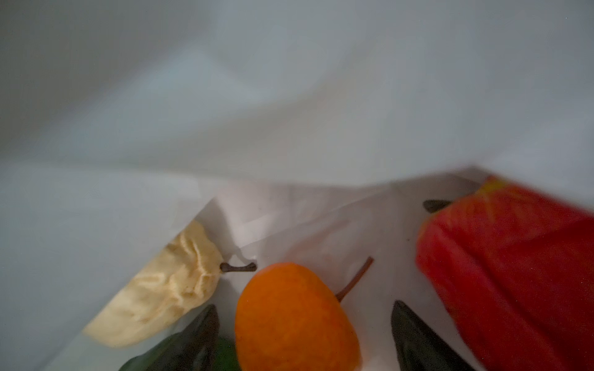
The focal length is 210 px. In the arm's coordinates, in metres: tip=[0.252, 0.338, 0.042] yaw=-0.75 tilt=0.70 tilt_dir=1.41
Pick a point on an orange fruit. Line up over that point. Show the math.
Orange fruit: at (295, 321)
Spot straight below the gripper: (299, 312)
Gap right in the image ≈ 0.007 m
Gap up in the image ≈ 0.005 m, ignoring height (the point only appears below the landing spot because of the viewpoint)
Image right, in the arm's axes = (cos(yaw), sin(yaw)) = (cos(-0.75), sin(-0.75)) = (0.732, -0.682)
Image up, in the arm's axes = (-sin(yaw), cos(yaw)) = (0.682, 0.732)
Move = gap right · image right + gap up · image up = 0.007 · (0.732, -0.682) + 0.005 · (0.682, 0.732) = (0.009, -0.001) m
Target = tip + move = (0.252, 0.338) + (0.009, -0.001) = (0.261, 0.337) m
Distance to move = √(0.009² + (-0.001)²) = 0.009 m
Already lined up (within 0.02 m)? 0.009 < 0.02, so yes
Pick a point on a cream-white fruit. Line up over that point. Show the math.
Cream-white fruit: at (167, 295)
Spot straight below the gripper: (299, 312)
Gap right in the image ≈ -0.069 m
Gap up in the image ≈ 0.002 m
Image right, in the arm's axes = (cos(yaw), sin(yaw)) = (cos(-0.75), sin(-0.75)) = (0.732, -0.682)
Image up, in the arm's axes = (-sin(yaw), cos(yaw)) = (0.682, 0.732)
Move = gap right · image right + gap up · image up = -0.069 · (0.732, -0.682) + 0.002 · (0.682, 0.732) = (-0.049, 0.049) m
Target = tip + move = (0.252, 0.338) + (-0.049, 0.049) = (0.203, 0.387) m
Distance to move = √((-0.049)² + 0.049²) = 0.069 m
Already lined up (within 0.02 m)? 0.069 ≥ 0.02, so no
